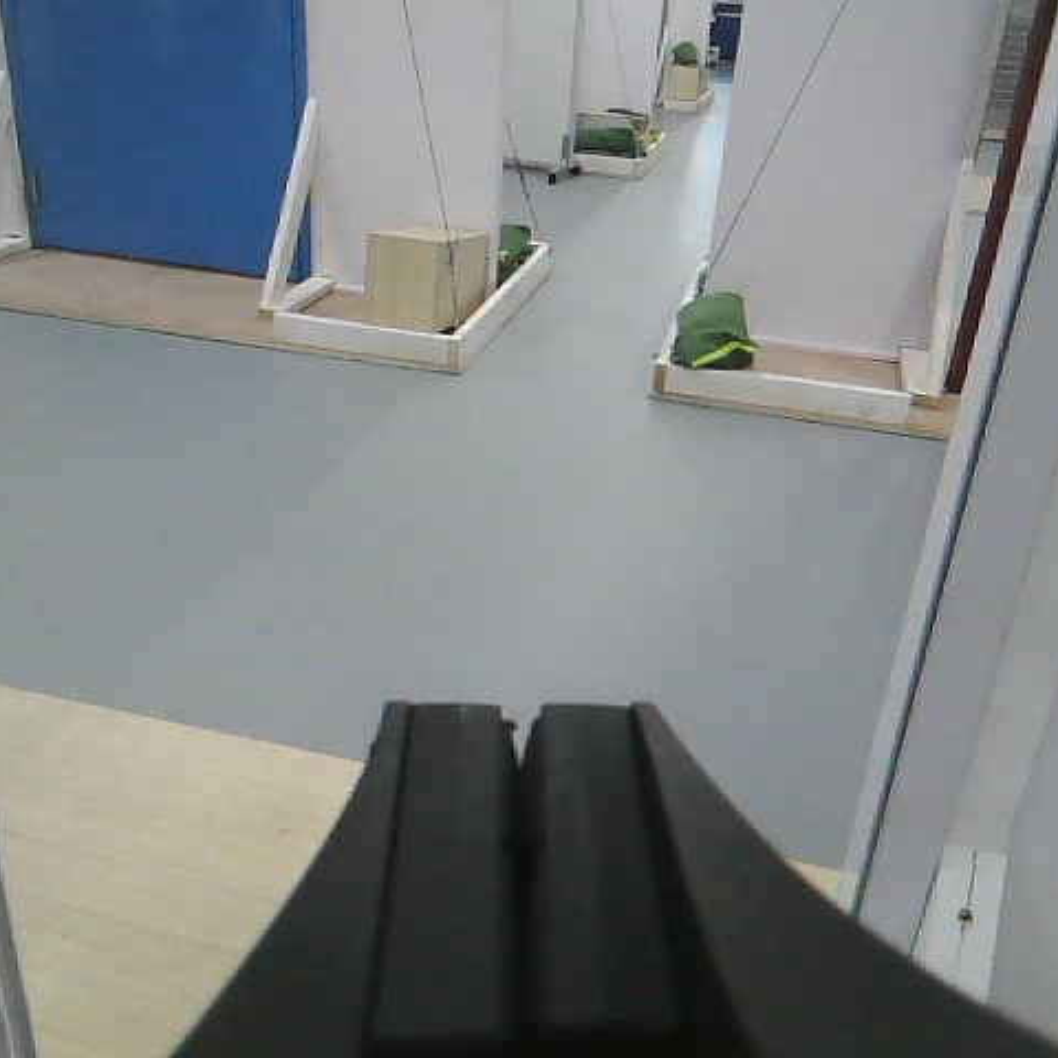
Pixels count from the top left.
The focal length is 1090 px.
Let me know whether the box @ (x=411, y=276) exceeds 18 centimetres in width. Yep
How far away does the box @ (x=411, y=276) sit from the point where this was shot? The depth is 285.0 centimetres.
